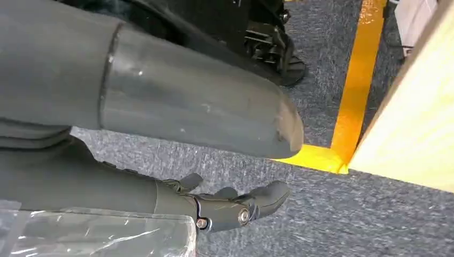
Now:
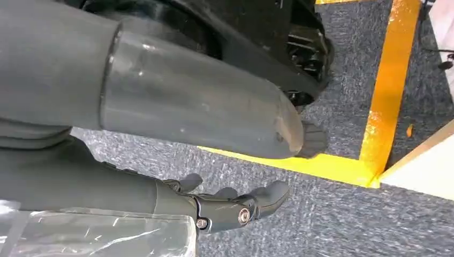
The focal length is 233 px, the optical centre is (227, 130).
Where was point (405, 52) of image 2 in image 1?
[373, 47]
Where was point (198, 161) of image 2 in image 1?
[182, 153]
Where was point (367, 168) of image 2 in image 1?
[337, 155]
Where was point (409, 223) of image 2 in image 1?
[372, 204]
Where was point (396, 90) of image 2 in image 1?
[365, 83]
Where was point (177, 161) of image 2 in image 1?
[161, 153]
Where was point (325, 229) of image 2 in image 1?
[299, 213]
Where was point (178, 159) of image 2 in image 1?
[162, 151]
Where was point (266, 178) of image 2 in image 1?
[245, 167]
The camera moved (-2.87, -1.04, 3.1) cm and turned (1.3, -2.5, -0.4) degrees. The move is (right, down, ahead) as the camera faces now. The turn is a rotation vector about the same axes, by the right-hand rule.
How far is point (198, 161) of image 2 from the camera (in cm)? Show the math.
In image 1: (182, 153)
Lens distortion: small
Corrected for the turn = (182, 153) rotated by (-1.3, 2.5, 0.4) degrees = (192, 158)
Parallax in x = 192 - 198 = -6 px, too small to triangulate
Depth by eye ~ 82.4 cm
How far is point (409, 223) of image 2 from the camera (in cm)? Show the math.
In image 1: (372, 204)
Lens distortion: small
Corrected for the turn = (372, 204) rotated by (-1.3, 2.5, 0.4) degrees = (387, 213)
Parallax in x = 387 - 409 = -22 px
Pixels from centre = 387 - 227 = 160 px
Depth = (focal length * move right - pixels from centre * move ahead) / parallax = (233 * (-2.87) - 160 * 3.1) / (-22) = (-668.71 - 496) / (-22) = -1164.71 / (-22) = 52.9 cm
